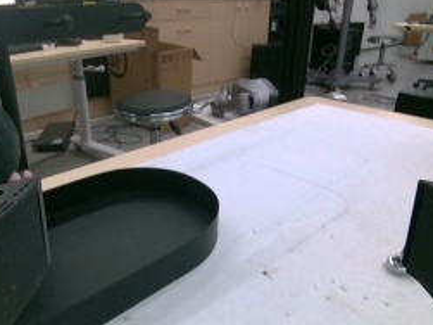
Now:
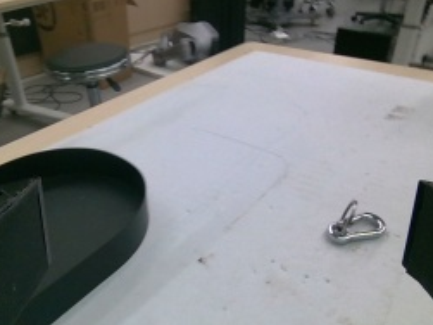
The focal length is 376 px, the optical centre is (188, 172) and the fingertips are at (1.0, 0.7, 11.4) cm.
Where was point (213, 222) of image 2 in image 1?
[276, 243]
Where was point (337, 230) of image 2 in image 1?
[396, 262]
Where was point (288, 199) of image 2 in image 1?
[349, 232]
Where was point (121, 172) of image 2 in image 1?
[195, 191]
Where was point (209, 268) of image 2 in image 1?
[273, 280]
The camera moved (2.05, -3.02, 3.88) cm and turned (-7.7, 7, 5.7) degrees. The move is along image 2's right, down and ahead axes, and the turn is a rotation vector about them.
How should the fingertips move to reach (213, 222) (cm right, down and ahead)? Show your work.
Match in image 1: (276, 243)
Lens distortion: small
With the camera's turn undone = (276, 243) rotated by (7.7, -7, -5.7) degrees = (232, 184)
Parallax in y = 184 − 222 = -38 px
Pixels from centre = 184 − 172 = 12 px
Depth = (focal length × move down − pixels from centre × move ahead) / parallax = (376 × (-3.02) − 12 × 3.88) / (-38) = (-1135.52 − 46.56) / (-38) = -1182.08 / (-38) = 31.1 cm
Right of the camera = (x − centre x) × depth / focal length = (213 − 188) × 31.1 / 376 = 2.1 cm
Down from the camera = (y − centre y) × depth / focal length = (222 − 172) × 31.1 / 376 = 4.1 cm
Offset = (right, down, depth) − fingertips = (2.1, 4.1, 31.1) − (1.0, 0.7, 11.4) = (1.1, 3.4, 19.7) cm
Between the fingers? no
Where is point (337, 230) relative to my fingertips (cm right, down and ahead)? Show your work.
Match in image 1: (396, 262)
Lens distortion: small
With the camera's turn undone = (396, 262) rotated by (7.7, -7, -5.7) degrees = (341, 189)
Parallax in y = 189 − 230 = -41 px
Pixels from centre = 189 − 172 = 17 px
Depth = (focal length × move down − pixels from centre × move ahead) / parallax = (376 × (-3.02) − 17 × 3.88) / (-41) = (-1135.52 − 65.96) / (-41) = -1201.48 / (-41) = 29.3 cm
Right of the camera = (x − centre x) × depth / focal length = (337 − 188) × 29.3 / 376 = 11.6 cm
Down from the camera = (y − centre y) × depth / focal length = (230 − 172) × 29.3 / 376 = 4.5 cm
Offset = (right, down, depth) − fingertips = (11.6, 4.5, 29.3) − (1.0, 0.7, 11.4) = (10.6, 3.8, 17.9) cm
Between the fingers? no
